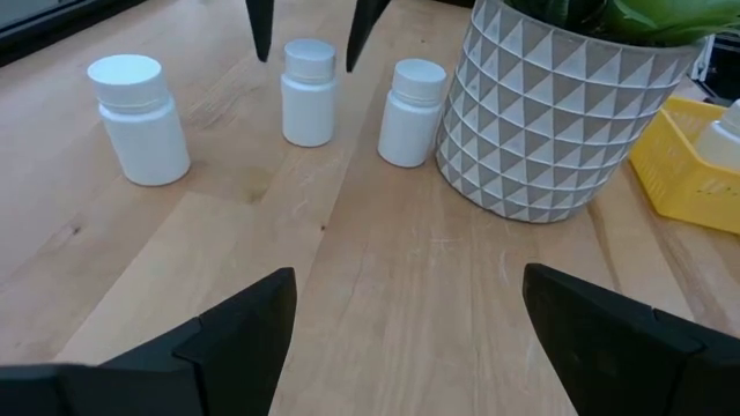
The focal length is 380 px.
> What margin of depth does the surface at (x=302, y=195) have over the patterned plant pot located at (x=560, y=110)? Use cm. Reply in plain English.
Looks like 4.9 cm.
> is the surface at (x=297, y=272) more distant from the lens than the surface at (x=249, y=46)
nope
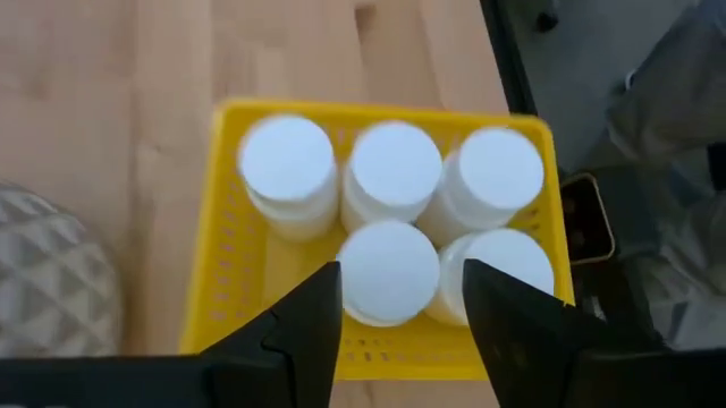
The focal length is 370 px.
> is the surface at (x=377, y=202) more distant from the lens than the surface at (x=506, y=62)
nope
